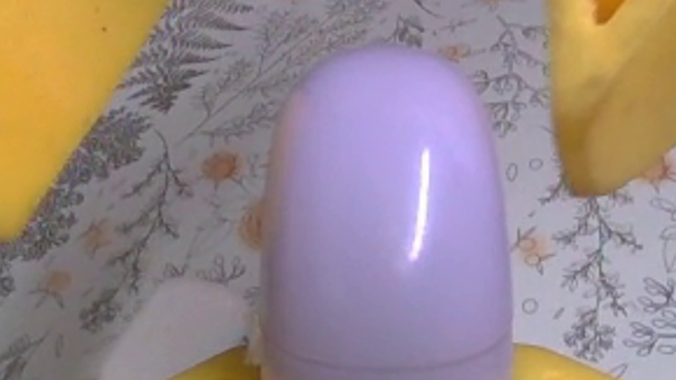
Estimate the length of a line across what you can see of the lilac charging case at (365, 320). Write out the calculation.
True span ≈ 1.9 cm
Opposite edges: (262, 320), (511, 320)
Apparent span = 511 - 262 = 249 px
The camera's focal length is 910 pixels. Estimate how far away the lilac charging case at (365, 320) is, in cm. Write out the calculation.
Distance = focal length · true span / apparent span = 910 · 1.9 / 249 = 6.9 cm
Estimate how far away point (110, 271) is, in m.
0.405
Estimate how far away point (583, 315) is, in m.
0.337
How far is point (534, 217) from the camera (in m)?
0.382
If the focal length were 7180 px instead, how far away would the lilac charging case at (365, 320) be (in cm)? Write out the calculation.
Distance = focal length · true span / apparent span = 7180 · 1.9 / 249 = 54.8 cm
